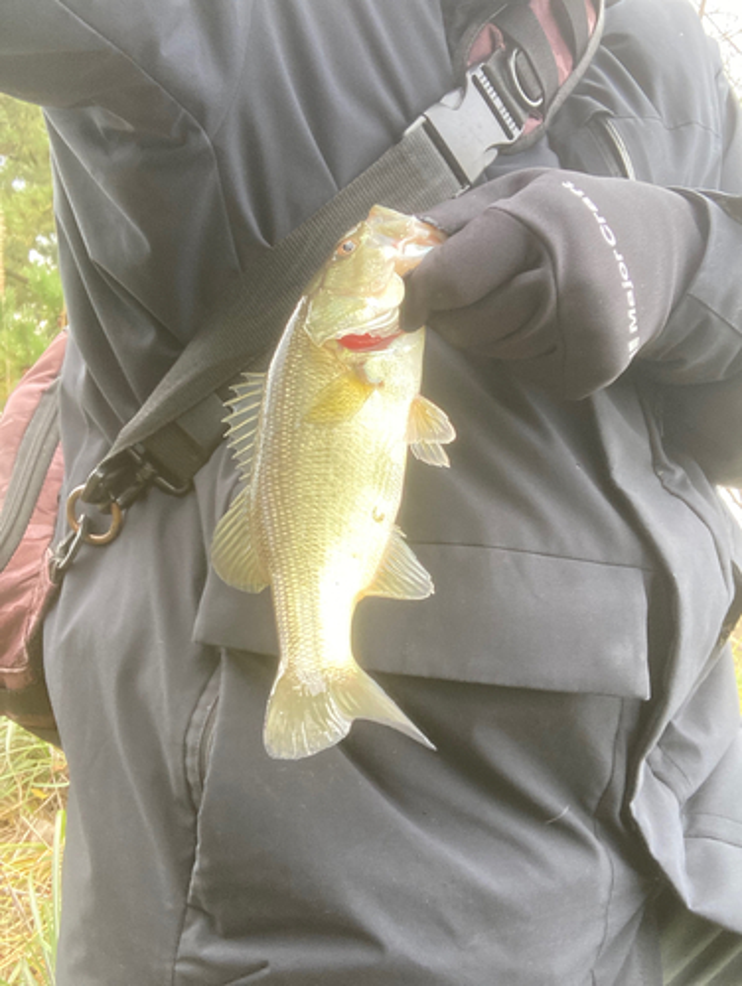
who is bigger, the jacket pocket near (484, 624) or the largemouth bass?
=> largemouth bass
What's the actual width across the strap buckle near (476, 119), in cm? Digits only.
=> 4.1
Before I do anything, I need to know how wide the black glove is. Answer in cm. Digits only.
=> 9.7
Report the depth value at the strap buckle near (476, 119). Answer in cm. Digits only.
=> 44.1
